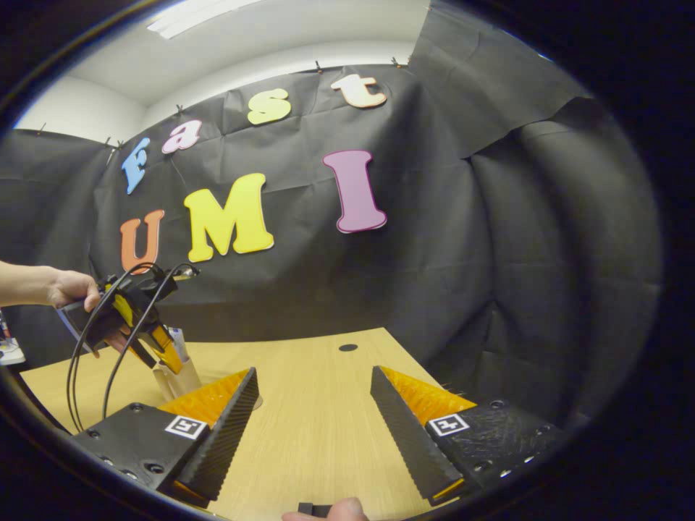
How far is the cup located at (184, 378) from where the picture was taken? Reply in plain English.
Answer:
Around 29.6 cm.
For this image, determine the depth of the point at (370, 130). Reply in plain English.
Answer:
Estimated at 73.7 cm.
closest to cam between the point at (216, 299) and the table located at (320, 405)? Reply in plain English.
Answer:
The table located at (320, 405) is in front.
